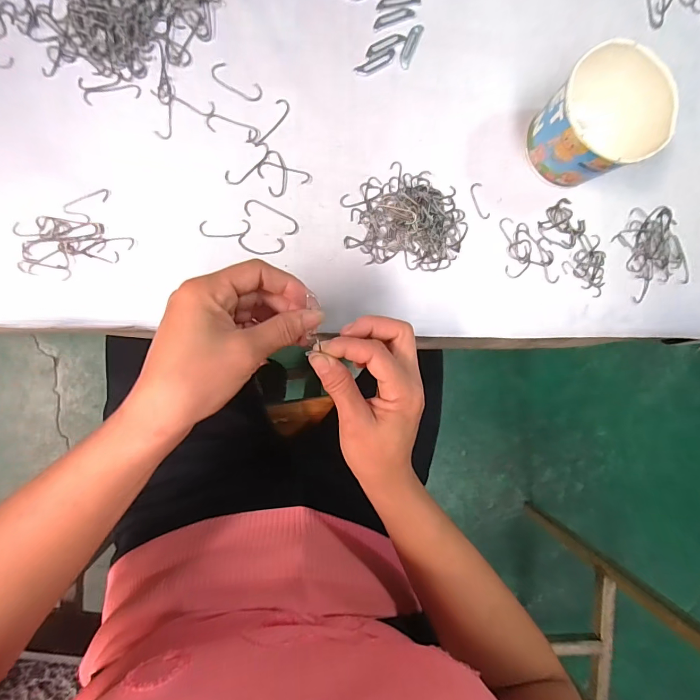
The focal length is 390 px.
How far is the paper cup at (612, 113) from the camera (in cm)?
33.8
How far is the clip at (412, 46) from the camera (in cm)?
35.2
